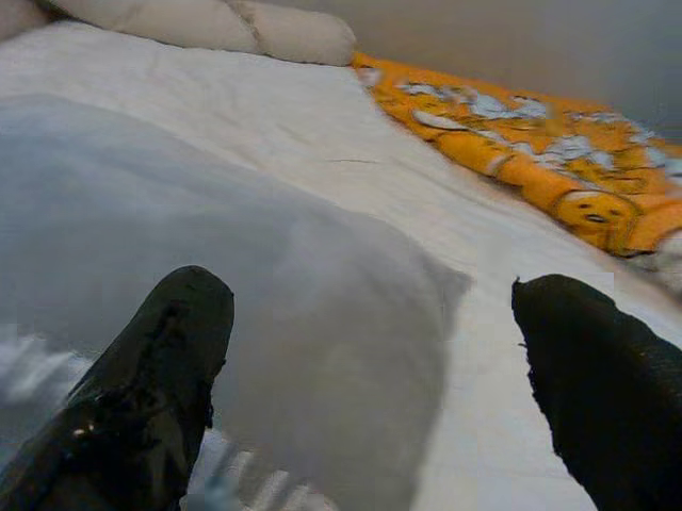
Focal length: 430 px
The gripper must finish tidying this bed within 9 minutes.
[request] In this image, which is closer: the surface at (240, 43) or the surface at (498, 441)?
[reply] The surface at (498, 441)
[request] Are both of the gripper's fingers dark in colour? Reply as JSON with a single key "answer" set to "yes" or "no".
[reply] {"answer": "yes"}
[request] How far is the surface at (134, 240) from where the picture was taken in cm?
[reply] 20 cm
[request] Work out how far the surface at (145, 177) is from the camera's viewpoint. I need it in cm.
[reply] 23 cm
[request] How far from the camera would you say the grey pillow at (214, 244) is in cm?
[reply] 21 cm
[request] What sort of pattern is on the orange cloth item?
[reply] It has a cartoon print with yellow characters and white shapes.
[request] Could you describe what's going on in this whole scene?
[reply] Two dark gripper fingers reach in over what looks like a bed with a white sheet. A big grey pillow lies on the left, and an orange patterned cloth item lies along the far right side. Pale, rounded cushions sit at the far left edge.
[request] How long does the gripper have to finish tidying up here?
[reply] It has 9 minutes to finish tidying.
